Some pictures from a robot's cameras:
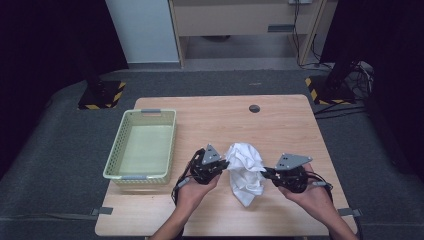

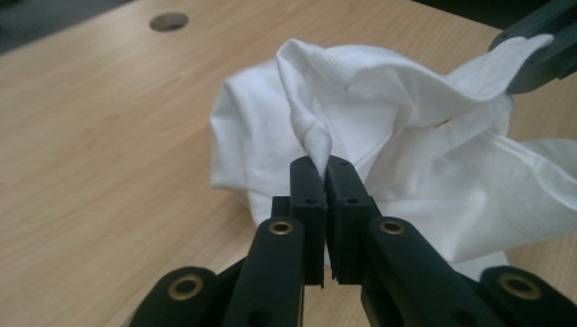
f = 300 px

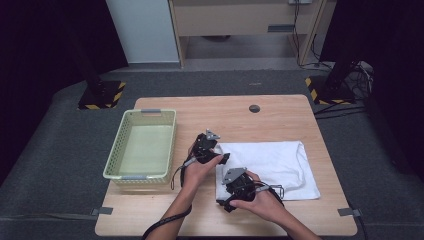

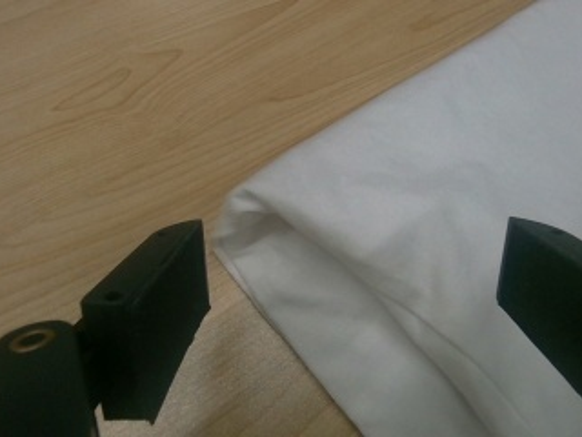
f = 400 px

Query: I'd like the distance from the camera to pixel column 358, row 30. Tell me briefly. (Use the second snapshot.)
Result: The camera is 36.3 cm from pixel column 358, row 30.
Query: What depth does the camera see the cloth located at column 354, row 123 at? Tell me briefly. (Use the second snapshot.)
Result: About 11.3 cm from the camera.
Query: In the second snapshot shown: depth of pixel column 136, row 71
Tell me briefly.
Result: The camera is 31.5 cm from pixel column 136, row 71.
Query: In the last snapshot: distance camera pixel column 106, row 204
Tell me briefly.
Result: Roughly 15.2 cm.
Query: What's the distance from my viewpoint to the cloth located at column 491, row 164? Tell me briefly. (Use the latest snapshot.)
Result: The camera is 16.2 cm from the cloth located at column 491, row 164.
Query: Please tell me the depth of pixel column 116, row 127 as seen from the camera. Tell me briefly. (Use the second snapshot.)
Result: It's roughly 26.7 cm from the lens.
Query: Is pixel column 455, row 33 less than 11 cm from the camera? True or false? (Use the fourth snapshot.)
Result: False.
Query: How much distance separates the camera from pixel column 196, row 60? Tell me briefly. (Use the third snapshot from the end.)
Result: Depth: 32.6 cm.
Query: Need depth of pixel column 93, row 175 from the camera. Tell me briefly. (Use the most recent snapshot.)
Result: Roughly 15.7 cm from the viewpoint.
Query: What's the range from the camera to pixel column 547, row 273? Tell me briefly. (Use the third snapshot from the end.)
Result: That's 19.1 cm.
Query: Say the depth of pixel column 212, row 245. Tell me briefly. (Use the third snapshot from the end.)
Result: Around 20.1 cm.
